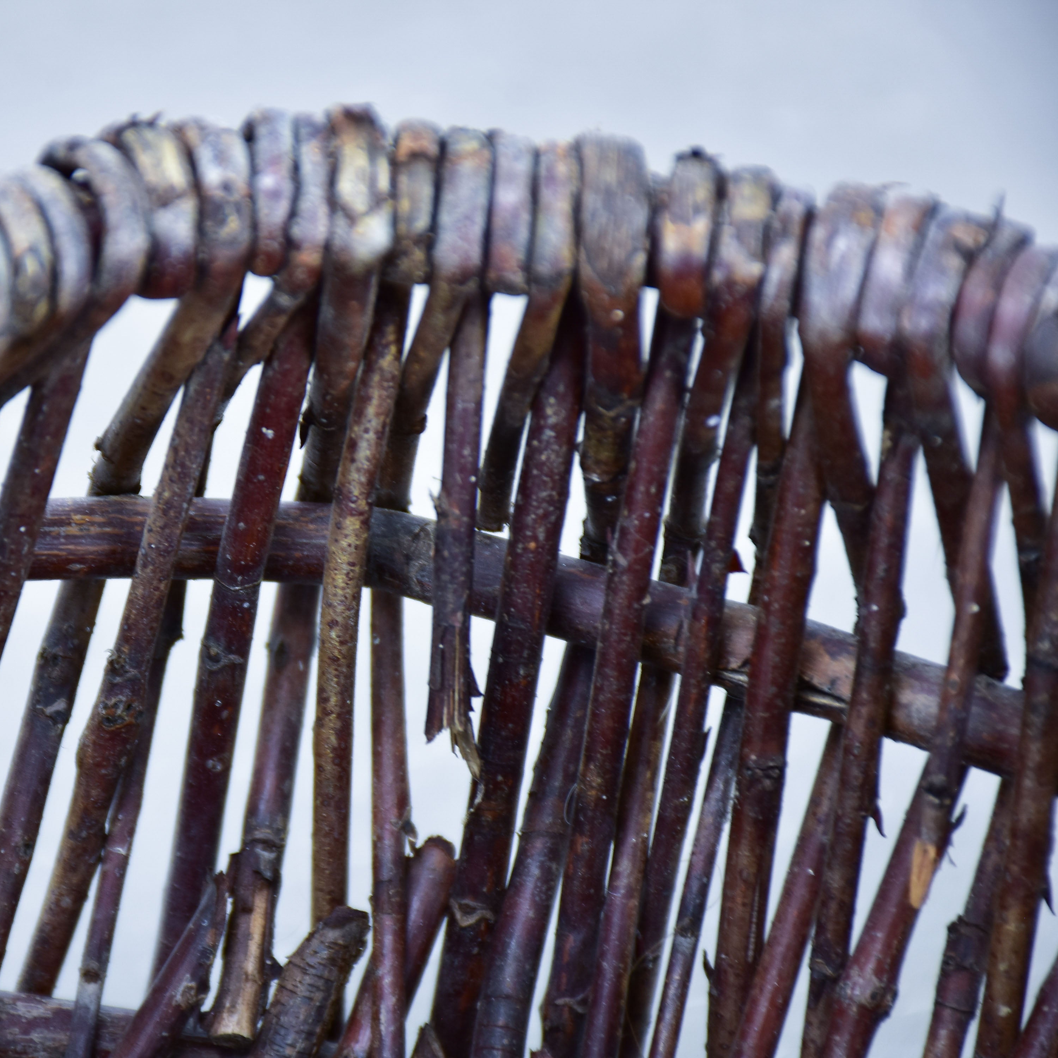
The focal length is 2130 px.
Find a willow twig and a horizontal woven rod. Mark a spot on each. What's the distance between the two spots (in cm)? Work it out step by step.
Willow twig: at (232, 624), depth ≈ 31.7 cm
Horizontal woven rod: at (403, 575), depth ≈ 32.8 cm
Gap in the image plane ≈ 2.7 cm
Depth gap = 32.8 - 31.7 = 1.1 cm
Distance = √(gap in the image plane² + depth gap²) = √(2.7² + 1.1²) = 2.9 cm
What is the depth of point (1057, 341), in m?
0.272
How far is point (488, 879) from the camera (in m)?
0.324
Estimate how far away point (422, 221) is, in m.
0.290
